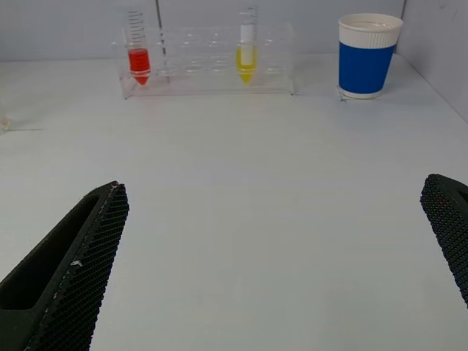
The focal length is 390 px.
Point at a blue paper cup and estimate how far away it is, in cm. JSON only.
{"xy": [368, 34], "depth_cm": 45.6}
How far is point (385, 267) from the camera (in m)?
0.286
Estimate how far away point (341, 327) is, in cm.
24.6
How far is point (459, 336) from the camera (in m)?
0.239
